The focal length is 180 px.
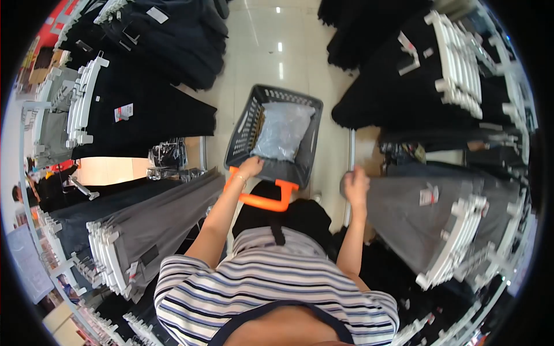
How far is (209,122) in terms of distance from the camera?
1.20 m

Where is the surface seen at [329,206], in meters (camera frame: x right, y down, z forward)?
(0.449, 0.269, 1.352)

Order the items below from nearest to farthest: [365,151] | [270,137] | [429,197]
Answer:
1. [429,197]
2. [270,137]
3. [365,151]

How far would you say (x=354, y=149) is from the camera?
134.4 centimetres

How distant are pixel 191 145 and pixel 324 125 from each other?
1128 millimetres

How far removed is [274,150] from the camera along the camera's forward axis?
46.18 inches

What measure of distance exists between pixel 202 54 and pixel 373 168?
1.56 metres

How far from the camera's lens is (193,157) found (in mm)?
1410

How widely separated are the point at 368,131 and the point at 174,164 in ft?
5.33

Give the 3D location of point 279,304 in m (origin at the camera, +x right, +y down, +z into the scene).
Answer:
(0.008, 0.164, 0.179)

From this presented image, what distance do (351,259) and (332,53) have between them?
1359mm

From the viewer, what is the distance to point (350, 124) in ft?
4.10

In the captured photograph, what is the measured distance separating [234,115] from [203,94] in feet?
1.12

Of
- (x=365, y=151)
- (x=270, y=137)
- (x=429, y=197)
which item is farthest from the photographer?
(x=365, y=151)

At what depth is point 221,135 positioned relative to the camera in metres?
1.45

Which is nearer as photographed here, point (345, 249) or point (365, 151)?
point (345, 249)

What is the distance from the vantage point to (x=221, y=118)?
1.39 meters

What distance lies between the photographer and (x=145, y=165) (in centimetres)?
140.8

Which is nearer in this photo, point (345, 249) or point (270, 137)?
point (345, 249)

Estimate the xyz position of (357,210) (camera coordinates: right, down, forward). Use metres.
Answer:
(0.232, 0.102, 0.439)

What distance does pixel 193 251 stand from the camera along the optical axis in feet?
0.95

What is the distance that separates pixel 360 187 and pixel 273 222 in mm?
284
